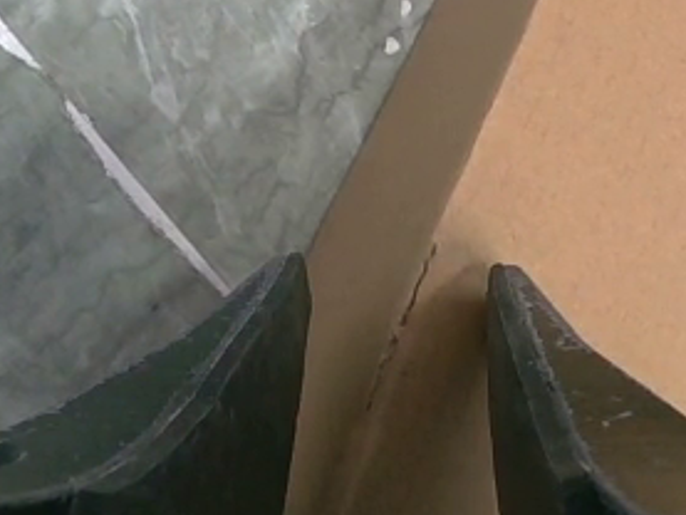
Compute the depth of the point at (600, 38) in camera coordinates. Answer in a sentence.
The camera is 0.169 m from the point at (600, 38).
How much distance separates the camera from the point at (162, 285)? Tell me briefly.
Maybe 0.189 m.
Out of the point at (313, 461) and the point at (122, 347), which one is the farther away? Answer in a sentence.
The point at (122, 347) is the farther one.
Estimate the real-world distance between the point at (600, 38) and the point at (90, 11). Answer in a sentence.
My estimate is 0.096 m.
